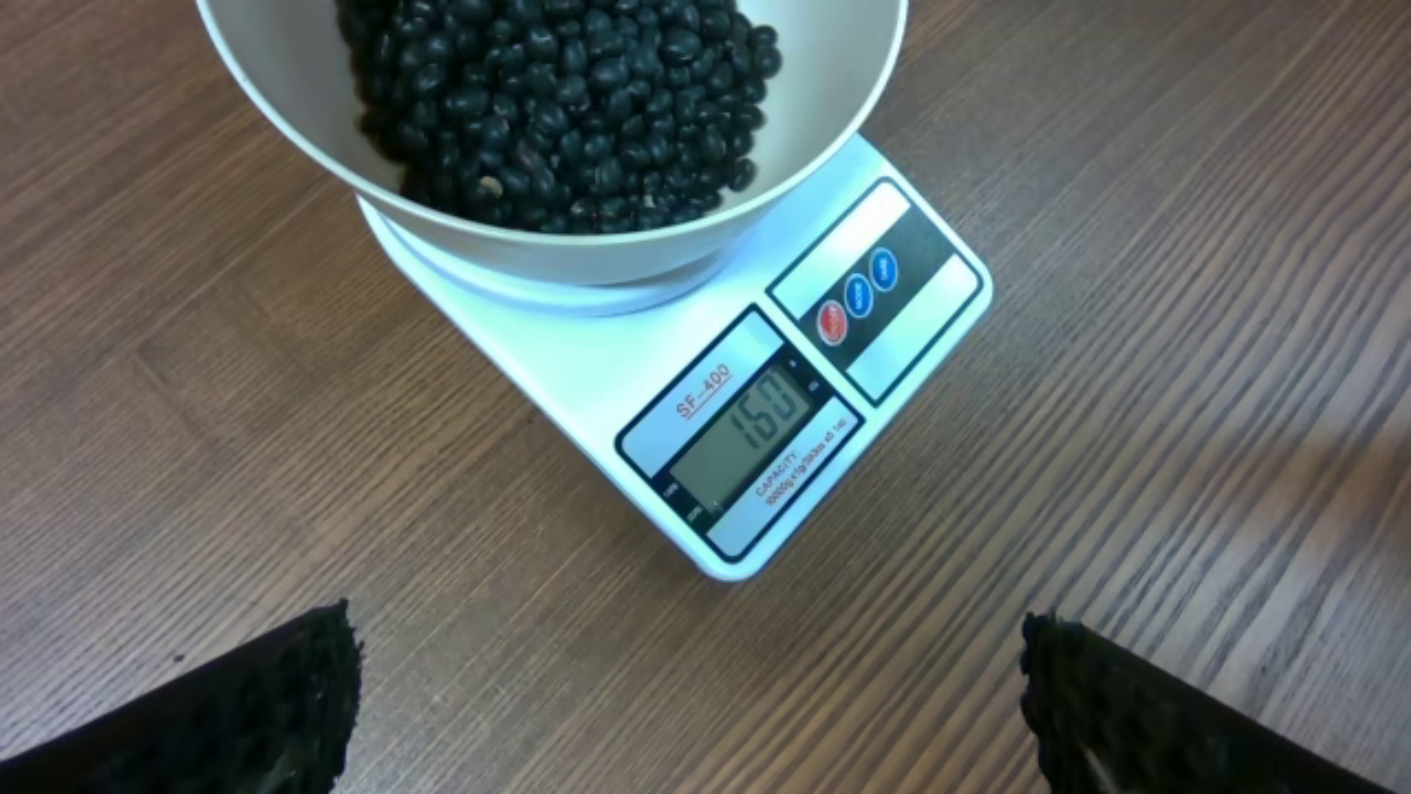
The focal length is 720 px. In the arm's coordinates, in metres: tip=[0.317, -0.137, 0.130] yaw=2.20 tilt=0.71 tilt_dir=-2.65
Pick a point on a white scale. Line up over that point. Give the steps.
White scale: at (722, 376)
Spot straight below the gripper: (651, 607)
Error right in the image ≈ 0.021 m
Error up in the image ≈ 0.074 m
Image right, in the arm's axes = (cos(yaw), sin(yaw)) = (cos(2.20), sin(2.20)) = (-0.589, 0.808)
Image up, in the arm's axes = (-sin(yaw), cos(yaw)) = (-0.808, -0.589)
Move = error right × image right + error up × image up = 0.021 × (-0.589, 0.808) + 0.074 × (-0.808, -0.589) = (-0.072, -0.027) m
Target = tip + move = (0.317, -0.137) + (-0.072, -0.027) = (0.245, -0.164) m
Length of the move = √((-0.072)² + (-0.027)²) = 0.077 m
Lined up already (within 0.02 m)? 0.077 ≥ 0.02, so no
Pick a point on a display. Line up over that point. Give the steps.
Display: at (757, 426)
Spot straight below the gripper: (651, 607)
Error right in the image ≈ 0.032 m
Error up in the image ≈ 0.058 m
Image right, in the arm's axes = (cos(yaw), sin(yaw)) = (cos(2.20), sin(2.20)) = (-0.589, 0.808)
Image up, in the arm's axes = (-sin(yaw), cos(yaw)) = (-0.808, -0.589)
Move = error right × image right + error up × image up = 0.032 × (-0.589, 0.808) + 0.058 × (-0.808, -0.589) = (-0.066, -0.008) m
Target = tip + move = (0.317, -0.137) + (-0.066, -0.008) = (0.251, -0.145) m
Length of the move = √((-0.066)² + (-0.008)²) = 0.066 m
Lined up already (within 0.02 m)? 0.066 ≥ 0.02, so no
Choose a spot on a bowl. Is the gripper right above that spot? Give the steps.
Bowl: at (276, 36)
Spot straight below the gripper: (651, 607)
Error right in the image ≈ -0.102 m
Error up in the image ≈ 0.141 m
Image right, in the arm's axes = (cos(yaw), sin(yaw)) = (cos(2.20), sin(2.20)) = (-0.589, 0.808)
Image up, in the arm's axes = (-sin(yaw), cos(yaw)) = (-0.808, -0.589)
Move = error right × image right + error up × image up = -0.102 × (-0.589, 0.808) + 0.141 × (-0.808, -0.589) = (-0.054, -0.165) m
Target = tip + move = (0.317, -0.137) + (-0.054, -0.165) = (0.263, -0.302) m
Length of the move = √((-0.054)² + (-0.165)²) = 0.174 m
Lined up (within 0.02 m)? 0.174 ≥ 0.02, so no
